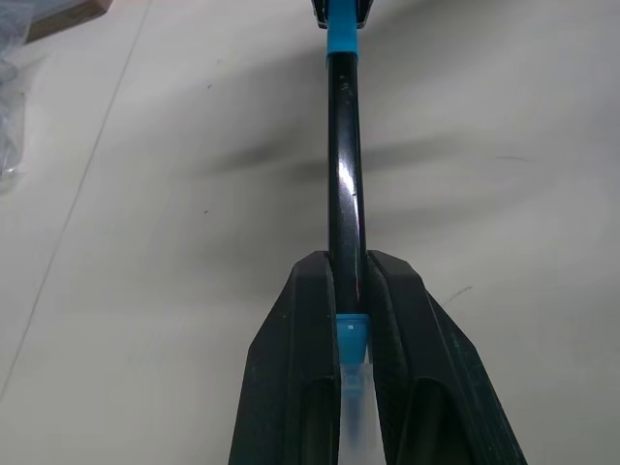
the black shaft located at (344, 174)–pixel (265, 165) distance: 4.8 in
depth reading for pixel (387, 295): 2.9 in
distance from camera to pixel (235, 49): 11.3 in
